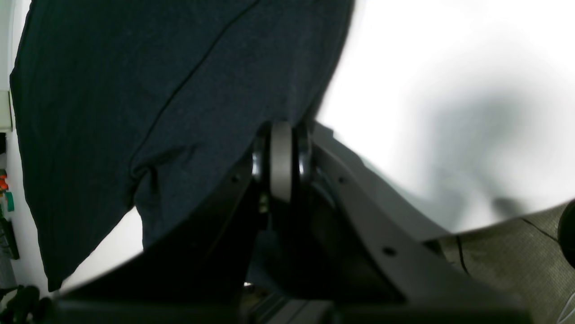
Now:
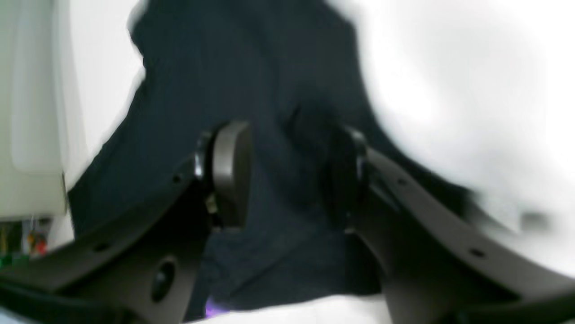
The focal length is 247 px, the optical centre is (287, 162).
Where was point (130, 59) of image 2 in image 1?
out of view
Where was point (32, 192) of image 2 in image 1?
out of view
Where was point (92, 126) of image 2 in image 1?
out of view
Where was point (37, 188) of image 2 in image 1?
out of view
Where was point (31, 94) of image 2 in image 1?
out of view
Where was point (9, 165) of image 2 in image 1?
out of view
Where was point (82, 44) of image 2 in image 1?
out of view
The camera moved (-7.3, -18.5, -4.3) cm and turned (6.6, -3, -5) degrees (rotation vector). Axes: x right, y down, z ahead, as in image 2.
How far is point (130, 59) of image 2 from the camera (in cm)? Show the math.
Match in image 1: out of view, so can't triangulate
Estimated depth ≈ 42.2 cm
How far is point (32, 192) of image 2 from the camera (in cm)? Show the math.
Match in image 1: out of view, so can't triangulate
Estimated depth ≈ 55.0 cm
